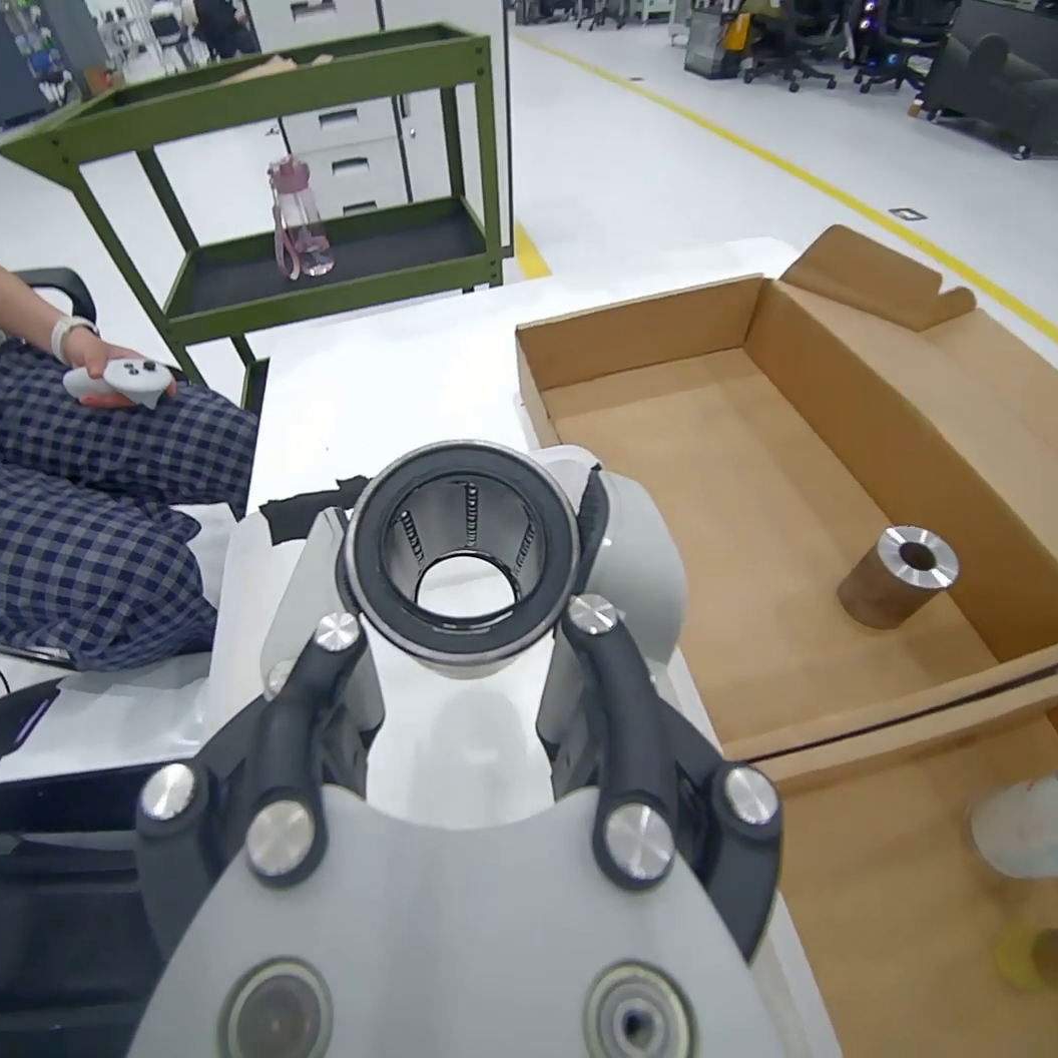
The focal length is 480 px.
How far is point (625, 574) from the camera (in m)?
0.10
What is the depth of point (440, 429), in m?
0.42
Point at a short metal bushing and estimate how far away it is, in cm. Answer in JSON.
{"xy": [900, 575], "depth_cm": 22.7}
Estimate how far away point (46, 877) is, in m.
0.49
